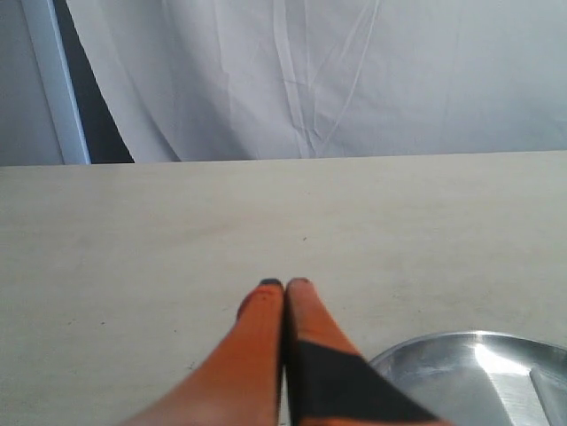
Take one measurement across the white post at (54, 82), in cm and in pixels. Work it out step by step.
Actual size ≈ 6.2 cm
Endpoints: (43, 85), (70, 78)
Apparent size = √((70 − 43)² + (85 − 78)²) = 28 px
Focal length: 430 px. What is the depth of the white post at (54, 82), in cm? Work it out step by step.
Distance = focal length × actual size / apparent size = 430 × 6.2 / 28 = 95.2 cm
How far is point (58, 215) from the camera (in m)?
0.544
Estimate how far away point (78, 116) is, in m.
1.018
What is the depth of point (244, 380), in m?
0.070
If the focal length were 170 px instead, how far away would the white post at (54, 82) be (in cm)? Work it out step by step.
Distance = focal length × actual size / apparent size = 170 × 6.2 / 28 = 37.6 cm
